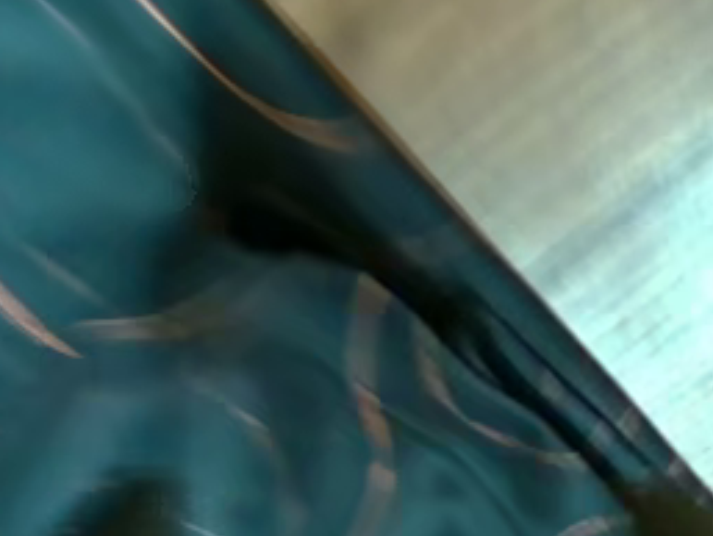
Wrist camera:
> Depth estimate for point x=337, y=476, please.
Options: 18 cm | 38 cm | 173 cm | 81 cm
18 cm
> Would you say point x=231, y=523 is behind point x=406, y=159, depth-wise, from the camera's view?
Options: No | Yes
Yes
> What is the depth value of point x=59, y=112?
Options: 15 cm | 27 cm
15 cm
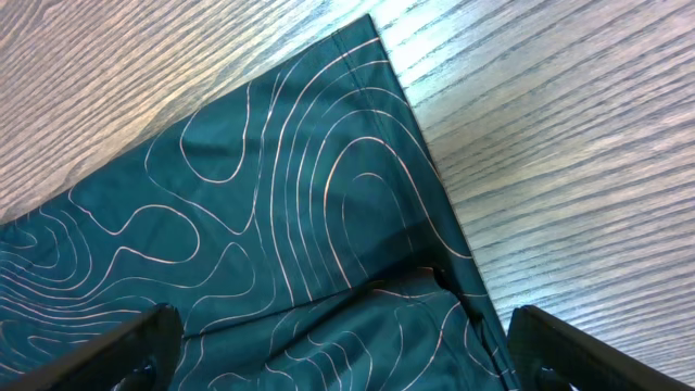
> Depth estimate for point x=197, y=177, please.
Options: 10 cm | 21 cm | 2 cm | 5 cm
21 cm
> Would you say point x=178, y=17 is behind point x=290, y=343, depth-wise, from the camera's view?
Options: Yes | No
No
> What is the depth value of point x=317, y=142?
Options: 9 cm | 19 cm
19 cm
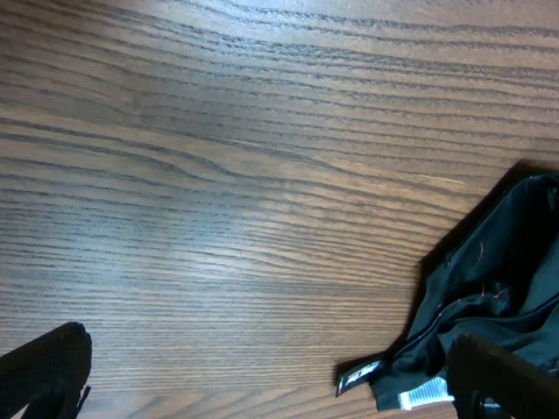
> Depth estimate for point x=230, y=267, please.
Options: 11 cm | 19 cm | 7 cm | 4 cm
19 cm
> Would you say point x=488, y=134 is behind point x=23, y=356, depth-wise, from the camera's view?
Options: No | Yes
Yes
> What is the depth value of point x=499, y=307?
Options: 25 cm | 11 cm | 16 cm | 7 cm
25 cm
